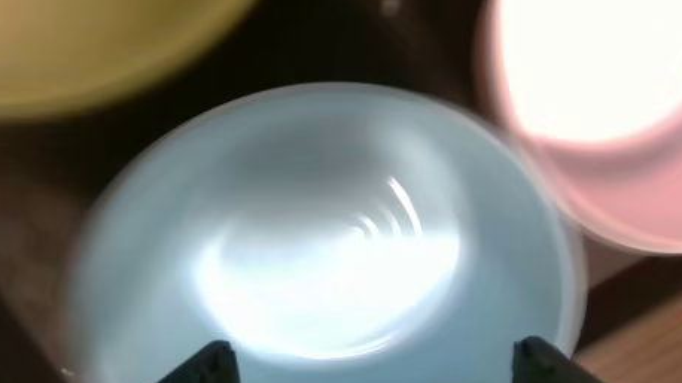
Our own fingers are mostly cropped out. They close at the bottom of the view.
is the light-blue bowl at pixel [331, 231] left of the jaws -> Yes
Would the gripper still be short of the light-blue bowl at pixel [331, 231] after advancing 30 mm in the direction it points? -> Yes
